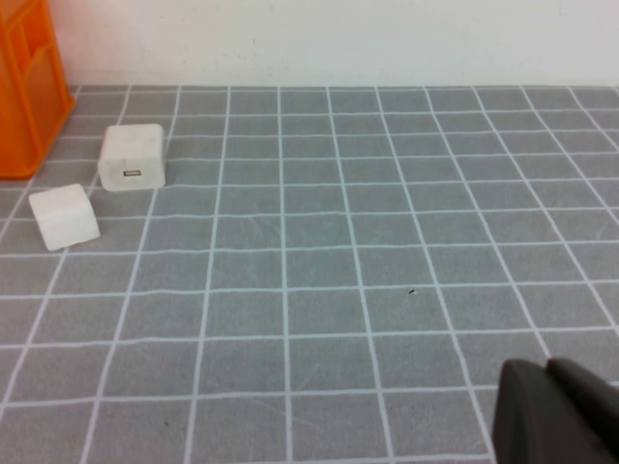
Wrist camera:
Of the two, the spot at pixel column 238, row 37 and the spot at pixel column 353, row 340, the one nearest the camera is the spot at pixel column 353, row 340.
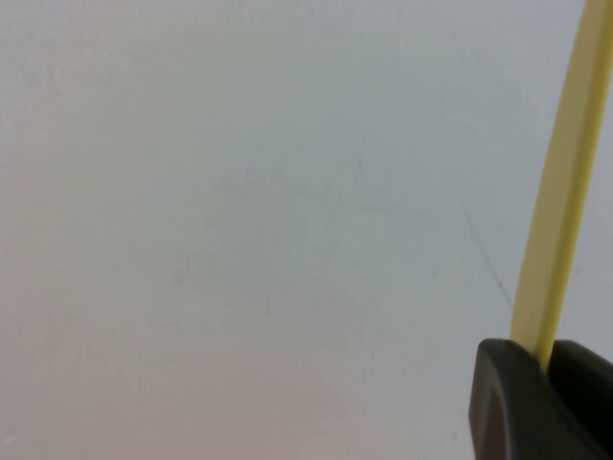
Of the two, the spot at pixel column 172, row 219 and the spot at pixel column 515, row 55, the one nearest the camera is the spot at pixel column 172, row 219.
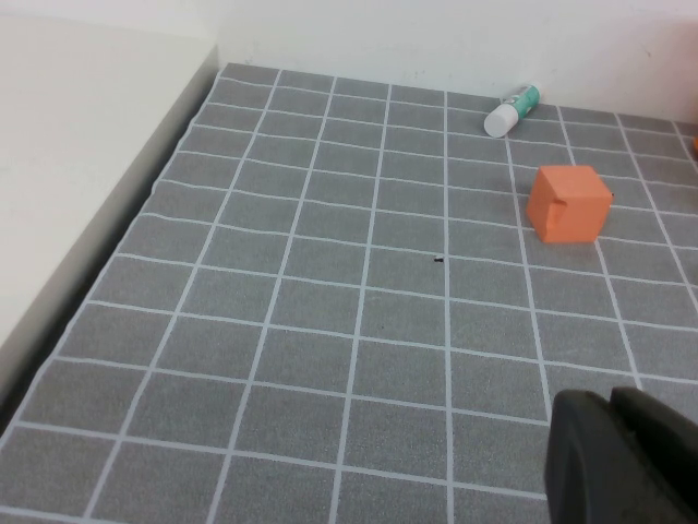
Of the two, the spot at pixel column 212, row 120 and the spot at pixel column 70, row 272, the one nearest the camera is the spot at pixel column 70, row 272.
